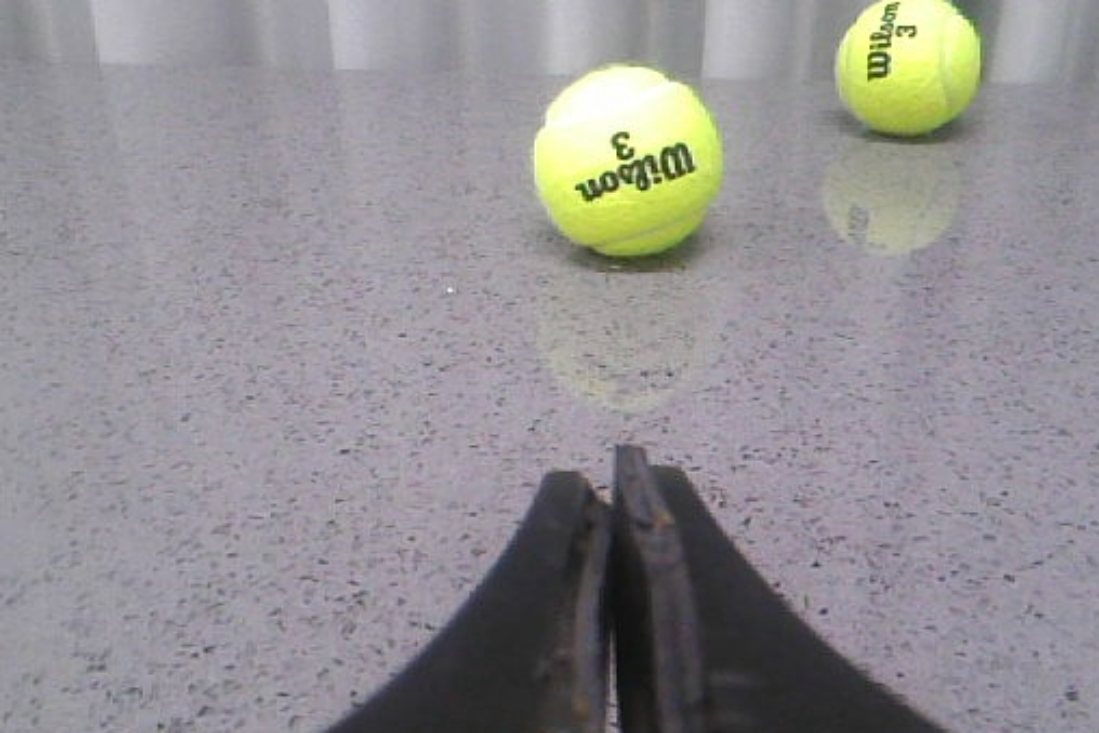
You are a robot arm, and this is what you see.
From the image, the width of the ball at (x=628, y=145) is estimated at 6.4 centimetres.
